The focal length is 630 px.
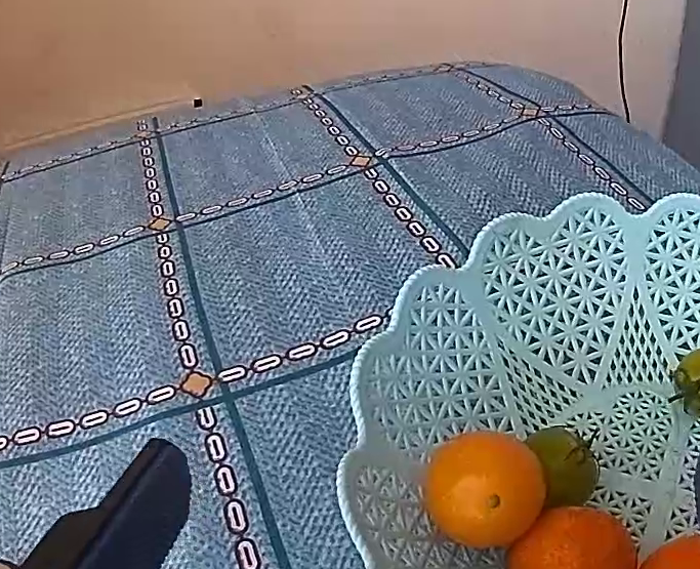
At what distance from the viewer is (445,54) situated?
46.67 inches

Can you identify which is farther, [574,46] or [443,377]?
[574,46]

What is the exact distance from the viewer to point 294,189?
14.70 inches

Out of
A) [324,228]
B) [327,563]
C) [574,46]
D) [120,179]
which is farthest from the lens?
[574,46]

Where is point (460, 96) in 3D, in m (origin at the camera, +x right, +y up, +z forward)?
(0.081, 0.142, 0.457)

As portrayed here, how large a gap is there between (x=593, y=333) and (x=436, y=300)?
75 mm

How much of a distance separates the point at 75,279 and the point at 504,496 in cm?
25.6

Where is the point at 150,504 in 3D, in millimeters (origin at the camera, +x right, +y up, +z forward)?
(-34, -36, 97)

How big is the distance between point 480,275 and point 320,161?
0.617 ft

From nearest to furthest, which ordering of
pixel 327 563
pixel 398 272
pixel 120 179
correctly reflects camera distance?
pixel 327 563
pixel 398 272
pixel 120 179

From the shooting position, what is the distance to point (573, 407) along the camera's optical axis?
0.772 feet

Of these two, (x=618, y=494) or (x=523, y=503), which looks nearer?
(x=523, y=503)

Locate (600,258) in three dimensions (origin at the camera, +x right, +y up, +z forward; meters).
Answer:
(0.103, 0.010, 0.246)

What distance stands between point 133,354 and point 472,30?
109.5 cm

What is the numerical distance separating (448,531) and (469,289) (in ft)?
0.316

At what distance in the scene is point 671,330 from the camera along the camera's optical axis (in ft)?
0.788

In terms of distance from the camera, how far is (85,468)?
9.19 inches

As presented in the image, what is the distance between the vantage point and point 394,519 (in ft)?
0.561

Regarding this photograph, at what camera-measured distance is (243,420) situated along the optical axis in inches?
9.79

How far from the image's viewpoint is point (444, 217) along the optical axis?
1.071 feet

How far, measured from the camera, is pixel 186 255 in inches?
12.93

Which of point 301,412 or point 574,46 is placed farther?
point 574,46

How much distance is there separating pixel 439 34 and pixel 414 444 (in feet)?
3.636
